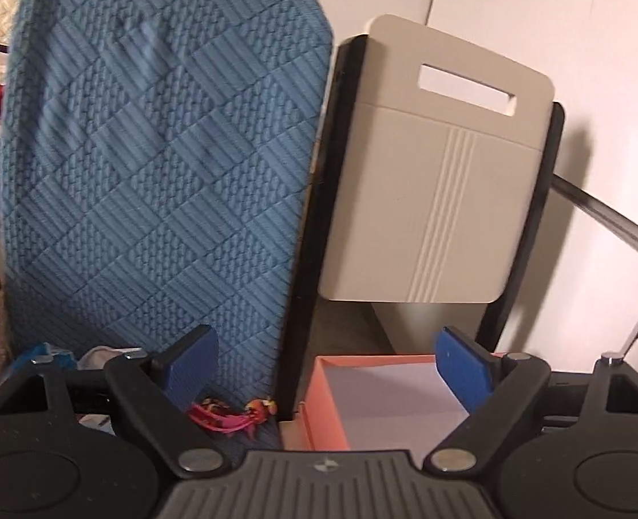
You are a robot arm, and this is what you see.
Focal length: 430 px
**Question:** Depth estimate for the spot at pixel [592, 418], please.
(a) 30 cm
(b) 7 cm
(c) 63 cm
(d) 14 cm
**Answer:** (b)

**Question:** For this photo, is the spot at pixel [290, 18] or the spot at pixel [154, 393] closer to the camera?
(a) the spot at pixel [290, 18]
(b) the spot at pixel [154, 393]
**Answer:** (b)

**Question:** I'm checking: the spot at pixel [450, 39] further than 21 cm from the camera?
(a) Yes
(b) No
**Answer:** (a)

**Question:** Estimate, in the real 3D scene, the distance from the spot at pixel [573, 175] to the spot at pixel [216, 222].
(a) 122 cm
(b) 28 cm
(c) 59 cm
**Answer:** (c)

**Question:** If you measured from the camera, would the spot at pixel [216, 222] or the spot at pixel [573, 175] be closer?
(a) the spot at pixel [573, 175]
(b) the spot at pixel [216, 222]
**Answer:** (b)

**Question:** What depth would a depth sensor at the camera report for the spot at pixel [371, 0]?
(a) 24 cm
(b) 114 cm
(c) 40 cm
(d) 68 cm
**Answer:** (b)

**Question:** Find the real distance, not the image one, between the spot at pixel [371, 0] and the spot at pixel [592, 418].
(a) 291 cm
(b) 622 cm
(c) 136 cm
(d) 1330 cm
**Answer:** (c)

